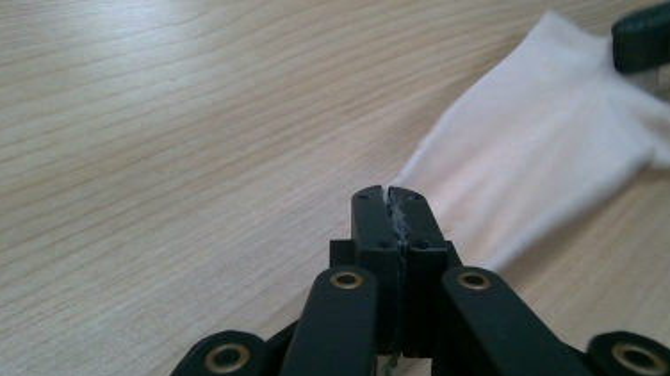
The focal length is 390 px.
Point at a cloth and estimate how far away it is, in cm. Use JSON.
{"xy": [553, 129], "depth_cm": 16.7}
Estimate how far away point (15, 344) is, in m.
0.091
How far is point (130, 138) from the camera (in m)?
0.124
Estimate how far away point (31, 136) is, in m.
0.116
